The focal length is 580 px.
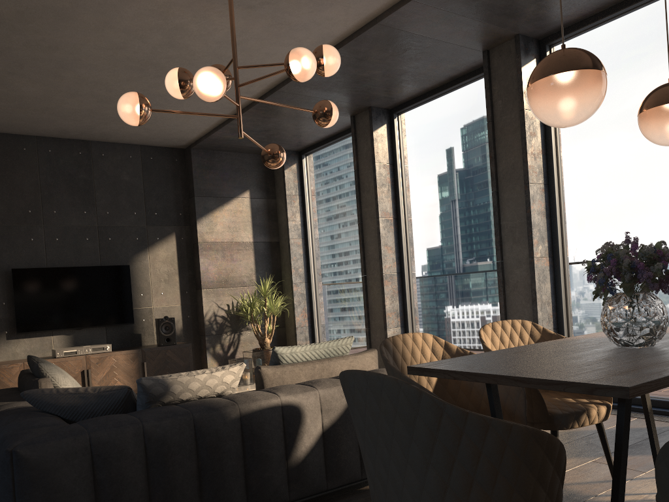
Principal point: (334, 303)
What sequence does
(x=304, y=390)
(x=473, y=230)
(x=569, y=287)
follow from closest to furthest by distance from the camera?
(x=304, y=390)
(x=569, y=287)
(x=473, y=230)

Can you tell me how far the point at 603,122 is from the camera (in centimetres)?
443

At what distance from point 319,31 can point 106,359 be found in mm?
4141

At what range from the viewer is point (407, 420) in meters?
1.35

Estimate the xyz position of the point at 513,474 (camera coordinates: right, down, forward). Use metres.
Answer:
(0.42, 0.40, 1.36)

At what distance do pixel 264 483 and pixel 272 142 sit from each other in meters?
5.59

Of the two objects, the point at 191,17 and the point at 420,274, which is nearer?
the point at 191,17

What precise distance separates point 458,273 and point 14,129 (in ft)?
16.4

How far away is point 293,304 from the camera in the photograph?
7847 mm

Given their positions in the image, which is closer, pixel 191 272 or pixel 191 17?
pixel 191 17

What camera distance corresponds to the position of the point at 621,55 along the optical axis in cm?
428

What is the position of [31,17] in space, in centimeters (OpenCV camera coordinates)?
(-207, -195, 394)

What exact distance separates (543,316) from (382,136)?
2.75m

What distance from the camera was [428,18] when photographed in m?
4.27

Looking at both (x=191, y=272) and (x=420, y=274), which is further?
(x=191, y=272)

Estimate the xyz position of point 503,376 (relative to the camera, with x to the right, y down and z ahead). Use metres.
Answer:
(0.48, 0.21, 1.64)

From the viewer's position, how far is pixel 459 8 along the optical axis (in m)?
4.15

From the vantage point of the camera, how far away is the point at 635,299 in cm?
198

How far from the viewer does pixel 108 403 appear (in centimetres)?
255

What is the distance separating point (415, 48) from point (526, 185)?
1.46 meters

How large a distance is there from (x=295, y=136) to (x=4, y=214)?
11.3 feet

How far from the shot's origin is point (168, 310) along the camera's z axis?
737 cm

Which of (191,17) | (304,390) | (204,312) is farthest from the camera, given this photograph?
(204,312)
